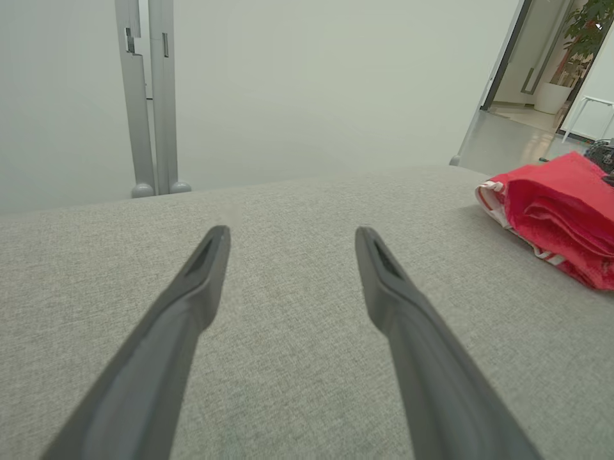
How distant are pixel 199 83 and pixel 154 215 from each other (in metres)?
0.368

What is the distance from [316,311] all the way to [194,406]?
91 mm

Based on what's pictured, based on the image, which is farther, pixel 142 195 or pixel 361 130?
pixel 361 130

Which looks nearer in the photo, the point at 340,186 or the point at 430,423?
the point at 430,423

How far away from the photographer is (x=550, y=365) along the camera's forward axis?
0.212 metres

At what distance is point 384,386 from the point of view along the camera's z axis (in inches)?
6.85

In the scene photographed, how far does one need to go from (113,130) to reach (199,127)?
5.88 inches

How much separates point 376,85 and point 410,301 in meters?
0.787

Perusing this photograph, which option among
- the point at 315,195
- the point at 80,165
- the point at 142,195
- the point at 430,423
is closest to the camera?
the point at 430,423

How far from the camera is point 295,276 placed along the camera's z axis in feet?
0.758

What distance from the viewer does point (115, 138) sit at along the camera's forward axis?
51.7 centimetres

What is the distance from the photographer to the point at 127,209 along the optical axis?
28.3 cm

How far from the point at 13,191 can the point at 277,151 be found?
1.623ft

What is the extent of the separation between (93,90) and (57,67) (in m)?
0.056

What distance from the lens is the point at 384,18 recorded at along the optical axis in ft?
2.210

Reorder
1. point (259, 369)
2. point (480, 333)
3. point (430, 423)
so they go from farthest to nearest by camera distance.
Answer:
point (480, 333) > point (259, 369) > point (430, 423)

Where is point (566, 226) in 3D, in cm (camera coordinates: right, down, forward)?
(24.6, -0.4, 31.0)

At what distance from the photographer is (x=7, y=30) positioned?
1.212 ft

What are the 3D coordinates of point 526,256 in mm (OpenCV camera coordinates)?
(218, 26, 326)

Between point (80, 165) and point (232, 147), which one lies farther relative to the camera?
point (232, 147)

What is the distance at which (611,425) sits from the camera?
0.185 meters

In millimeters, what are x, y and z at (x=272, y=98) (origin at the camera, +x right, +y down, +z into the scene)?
(-70, -272, 632)

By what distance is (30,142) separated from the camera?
44.9 cm
